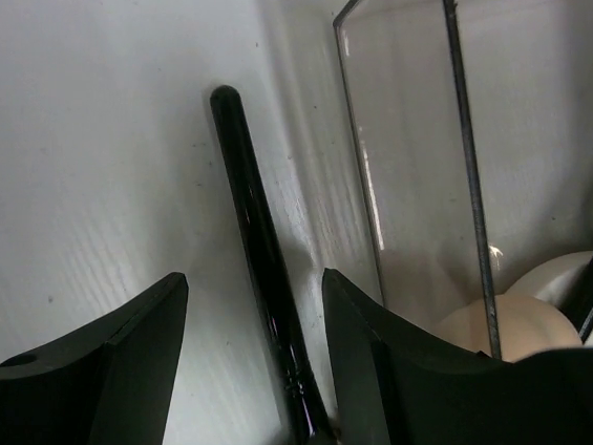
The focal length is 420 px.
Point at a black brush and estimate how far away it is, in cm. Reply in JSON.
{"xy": [261, 255], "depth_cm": 15.2}
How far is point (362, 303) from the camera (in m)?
0.106
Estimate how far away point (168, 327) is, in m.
0.117
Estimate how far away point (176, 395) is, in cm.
16.4
